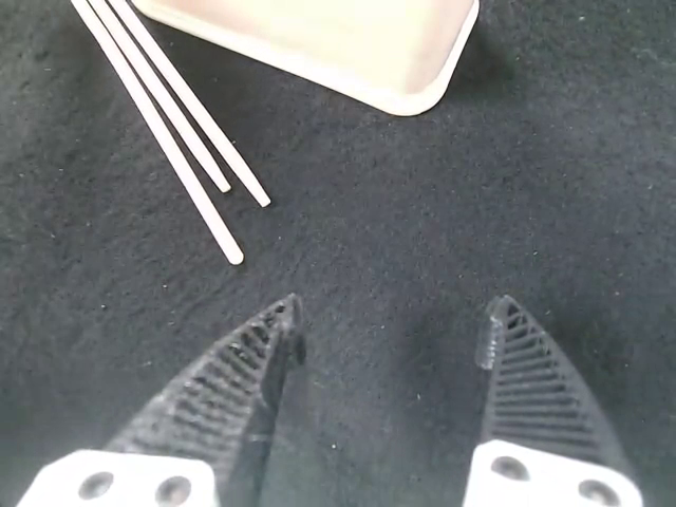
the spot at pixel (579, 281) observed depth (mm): 185
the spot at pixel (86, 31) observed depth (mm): 208
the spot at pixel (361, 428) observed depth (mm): 171
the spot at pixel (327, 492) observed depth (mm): 166
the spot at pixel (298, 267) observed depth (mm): 185
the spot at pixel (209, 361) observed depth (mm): 105
